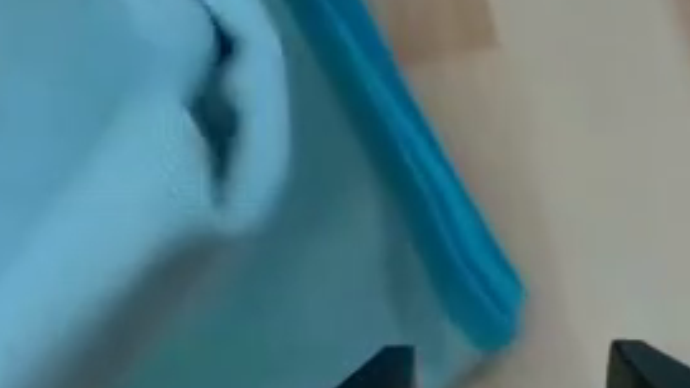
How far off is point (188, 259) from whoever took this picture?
11.7 cm.

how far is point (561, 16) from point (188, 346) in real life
9.3 cm.

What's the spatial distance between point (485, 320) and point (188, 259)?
4.6 cm.

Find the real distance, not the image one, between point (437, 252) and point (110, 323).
5.1 cm.

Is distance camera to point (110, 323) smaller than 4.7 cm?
No.

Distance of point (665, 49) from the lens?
14.9 cm.

